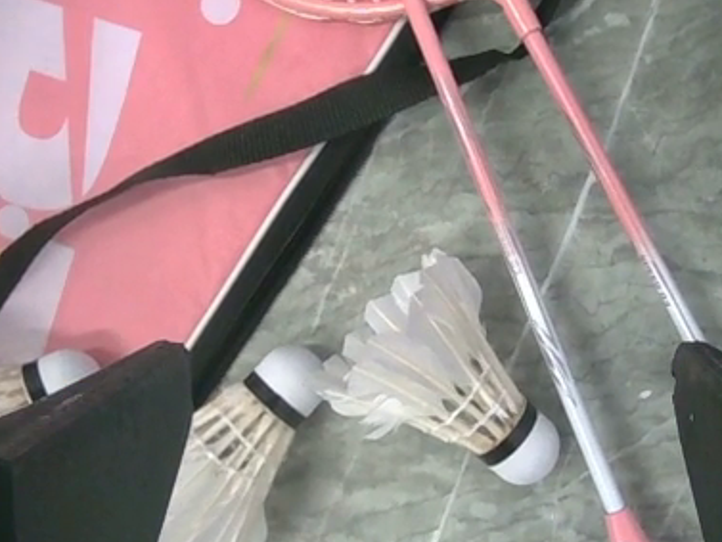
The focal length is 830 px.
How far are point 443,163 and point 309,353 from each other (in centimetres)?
8.7

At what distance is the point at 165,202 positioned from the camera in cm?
33.0

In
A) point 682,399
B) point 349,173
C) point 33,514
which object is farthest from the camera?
point 349,173

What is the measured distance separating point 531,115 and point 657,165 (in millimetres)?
50

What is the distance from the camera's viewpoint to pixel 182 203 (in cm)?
32.9

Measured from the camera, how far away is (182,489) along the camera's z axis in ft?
0.937

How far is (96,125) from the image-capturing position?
0.337 metres

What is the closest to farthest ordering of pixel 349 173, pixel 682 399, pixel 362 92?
pixel 682 399 → pixel 362 92 → pixel 349 173

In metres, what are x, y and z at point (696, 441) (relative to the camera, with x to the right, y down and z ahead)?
(0.054, 0.027, 0.129)

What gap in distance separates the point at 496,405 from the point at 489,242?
0.064 meters

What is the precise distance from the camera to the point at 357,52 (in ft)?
1.013

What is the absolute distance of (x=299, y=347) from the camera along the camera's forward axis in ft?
1.030

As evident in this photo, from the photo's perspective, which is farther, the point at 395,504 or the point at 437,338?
the point at 395,504

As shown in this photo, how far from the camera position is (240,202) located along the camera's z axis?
0.322 m

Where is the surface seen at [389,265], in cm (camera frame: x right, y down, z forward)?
(1.2, -0.2, 31.7)

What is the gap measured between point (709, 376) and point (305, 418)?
22.2 centimetres

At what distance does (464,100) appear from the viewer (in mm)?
310

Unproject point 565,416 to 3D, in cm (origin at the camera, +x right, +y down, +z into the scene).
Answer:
(7.5, 5.3, 29.9)

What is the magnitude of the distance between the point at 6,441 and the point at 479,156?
0.680ft

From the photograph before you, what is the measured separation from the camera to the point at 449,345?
0.266 metres

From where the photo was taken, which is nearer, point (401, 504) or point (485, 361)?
point (485, 361)

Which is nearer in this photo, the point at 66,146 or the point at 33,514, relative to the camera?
the point at 33,514

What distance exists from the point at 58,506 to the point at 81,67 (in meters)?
0.266
